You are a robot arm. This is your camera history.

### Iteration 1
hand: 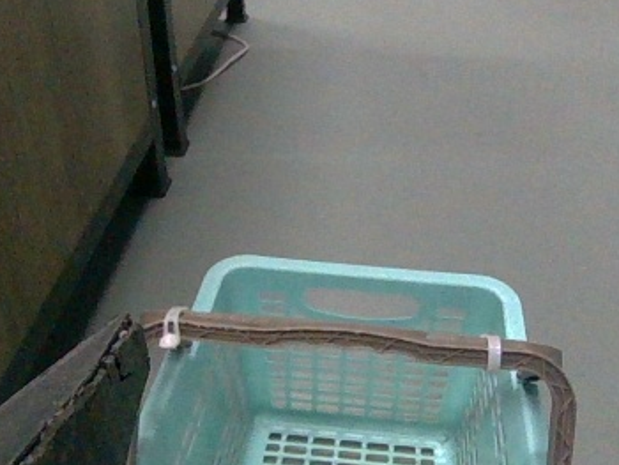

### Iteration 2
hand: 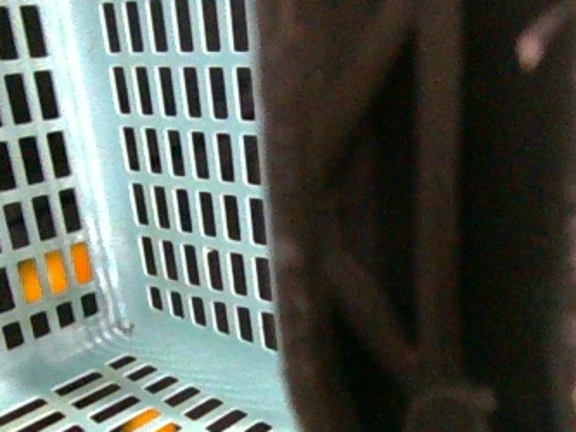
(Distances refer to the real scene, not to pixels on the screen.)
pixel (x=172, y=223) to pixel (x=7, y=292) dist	0.082 m.
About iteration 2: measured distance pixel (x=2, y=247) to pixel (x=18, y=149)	0.045 m.
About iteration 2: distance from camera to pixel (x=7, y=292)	0.332 m.
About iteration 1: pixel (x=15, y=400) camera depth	0.079 m.
